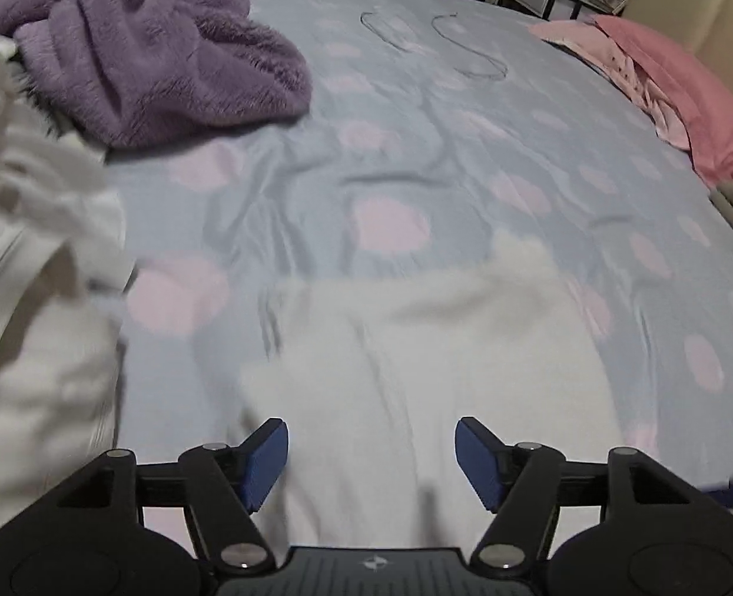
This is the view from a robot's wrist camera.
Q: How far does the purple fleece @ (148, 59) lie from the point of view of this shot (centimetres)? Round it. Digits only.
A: 33
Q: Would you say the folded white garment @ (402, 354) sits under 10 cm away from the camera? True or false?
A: False
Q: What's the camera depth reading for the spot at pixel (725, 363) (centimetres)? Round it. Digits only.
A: 36
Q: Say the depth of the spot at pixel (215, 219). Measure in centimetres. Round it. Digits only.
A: 33
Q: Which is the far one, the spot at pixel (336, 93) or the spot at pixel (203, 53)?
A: spot at pixel (336, 93)
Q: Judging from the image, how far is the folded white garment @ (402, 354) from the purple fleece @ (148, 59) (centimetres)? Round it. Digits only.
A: 35
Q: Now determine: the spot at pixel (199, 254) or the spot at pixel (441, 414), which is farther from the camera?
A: spot at pixel (199, 254)
